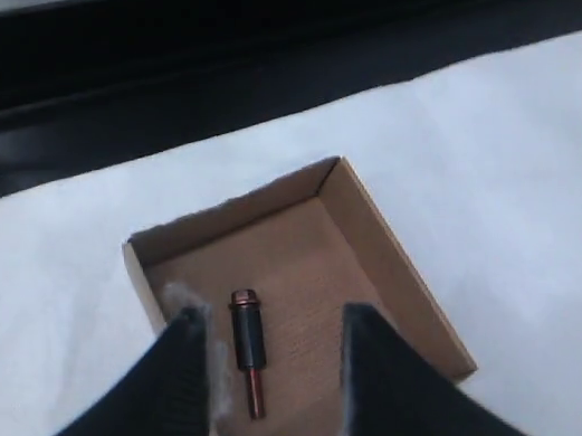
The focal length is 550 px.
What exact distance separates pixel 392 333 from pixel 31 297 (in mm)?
291

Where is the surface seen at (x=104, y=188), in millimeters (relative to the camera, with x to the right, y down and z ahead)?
(-126, -20, 369)

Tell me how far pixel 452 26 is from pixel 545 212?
0.188 metres

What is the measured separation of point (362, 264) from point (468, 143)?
0.146 metres

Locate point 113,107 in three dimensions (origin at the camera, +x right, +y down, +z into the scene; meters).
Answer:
(-0.133, -0.083, 0.407)

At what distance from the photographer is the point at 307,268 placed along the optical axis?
37.8 cm

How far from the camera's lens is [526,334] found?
0.395 m

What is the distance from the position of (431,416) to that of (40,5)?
15.21 inches

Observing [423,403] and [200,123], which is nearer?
[423,403]

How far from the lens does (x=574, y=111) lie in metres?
0.487

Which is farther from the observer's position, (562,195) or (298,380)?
(562,195)

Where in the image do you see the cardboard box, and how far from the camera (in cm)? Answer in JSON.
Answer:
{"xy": [404, 281], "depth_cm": 35.3}

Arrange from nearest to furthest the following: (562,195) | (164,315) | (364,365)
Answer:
(364,365) → (164,315) → (562,195)

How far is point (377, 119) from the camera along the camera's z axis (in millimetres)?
439

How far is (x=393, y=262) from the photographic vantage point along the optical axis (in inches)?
14.09

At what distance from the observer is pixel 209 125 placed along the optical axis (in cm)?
41.4

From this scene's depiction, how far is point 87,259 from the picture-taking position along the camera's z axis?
34.9 cm

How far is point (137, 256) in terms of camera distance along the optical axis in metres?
0.336
